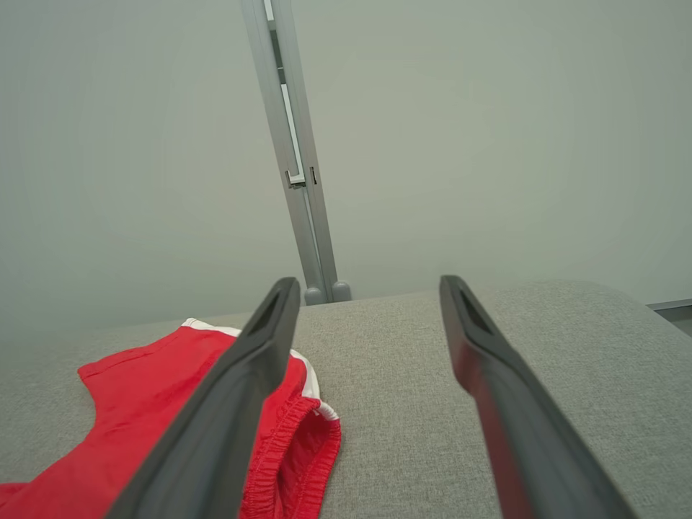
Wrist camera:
- When you look at this picture and think about how far things are from the camera, which would you say is nearer, the shorts at [133, 404] or the spot at pixel [622, 21]?
= shorts at [133, 404]
- How far does the spot at pixel [263, 79] lie from the point of view of this shot? Report lengths in inches. Digits only.
= 22.4
- Does the spot at pixel [616, 161] lie beyond 10 inches of the camera?
= yes
- Say how much deeper the spot at pixel [373, 65] sits than the spot at pixel [504, 321]. Report lengths in inches. Digits only.
= 7.5
- Is the camera more than 10 inches away from the spot at pixel [78, 185]?
= yes
